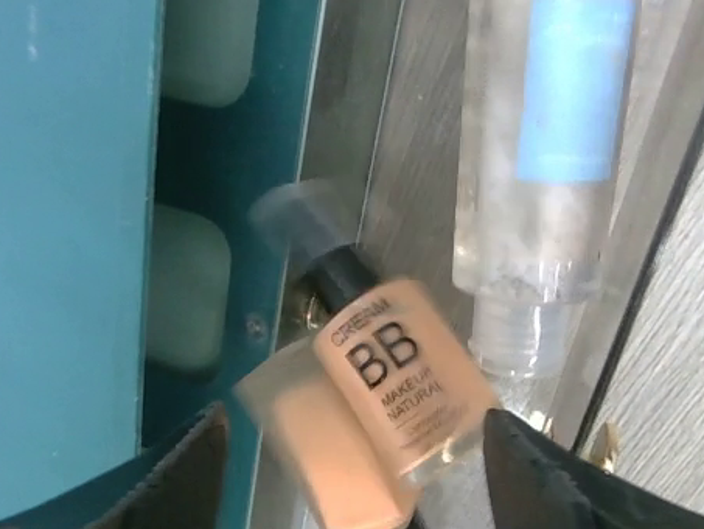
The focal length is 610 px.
Suppose the bottle located at (421, 397) and the tube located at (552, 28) swapped spots. In the image, which side of the tube would the bottle located at (421, 397) then be on: left or right?
Right.
If the image were flipped top-to-bottom, would the tube lie to the right or left of the bottle located at (421, 397)?
Right.
After applying np.flipud to the image, which would appear lower, the bottle located at (421, 397) or the tube?
The tube.
